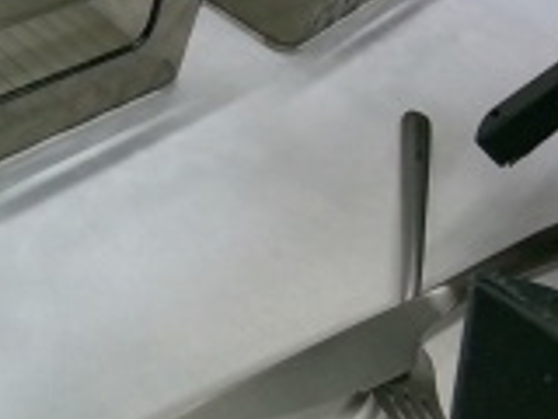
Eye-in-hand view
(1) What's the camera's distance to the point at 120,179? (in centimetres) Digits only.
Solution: 27.9
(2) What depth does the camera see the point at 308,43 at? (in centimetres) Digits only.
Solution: 38.7
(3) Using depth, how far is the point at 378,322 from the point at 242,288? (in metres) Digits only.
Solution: 0.047
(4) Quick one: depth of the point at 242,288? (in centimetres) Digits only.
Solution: 26.3
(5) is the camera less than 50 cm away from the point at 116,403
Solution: yes
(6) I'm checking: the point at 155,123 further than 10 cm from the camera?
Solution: yes
